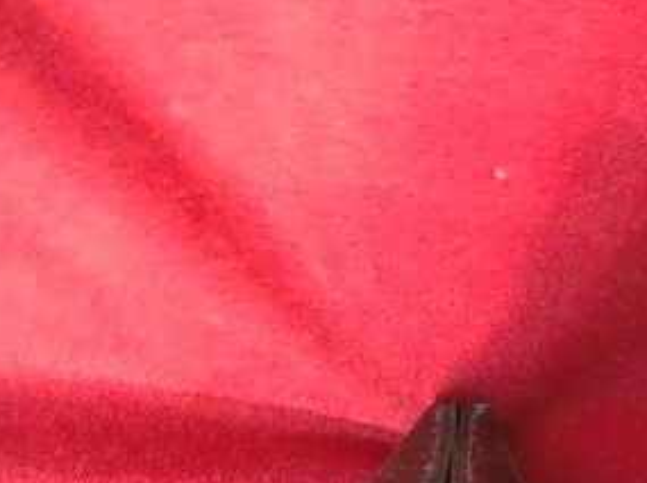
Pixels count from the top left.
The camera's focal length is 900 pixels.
I'd like the distance from the camera to the point at (209,441). I need it in inches. Roughly is fine. Tell me briefly.
Roughly 6 inches.
Camera distance of the point at (446,171)? I need it in inches. Roughly is fine. Tell me briefly.
The camera is 5 inches from the point at (446,171).
Estimate the real-world distance between the point at (26,354) and the point at (459,193). I need it in inches. Roughly is fine. Tell me briefly.
roughly 3 inches
At what distance from the camera does the point at (51,268) appear? I need it in inches. Roughly is fine. Tell me briefly.
Its depth is about 6 inches.
State how much farther from the camera the point at (26,354) is than the point at (459,193). I need it in inches. Roughly is fine. Tell me briefly.
The point at (26,354) is farther by 1 inch.
So how far away from us is the point at (536,255) in this picture? I need it in inches. Roughly is fine. Tell me briefly.
Maybe 5 inches.
the depth at the point at (148,472)? I need it in inches. Roughly is fine. Tell me briefly.
I'd estimate 6 inches.
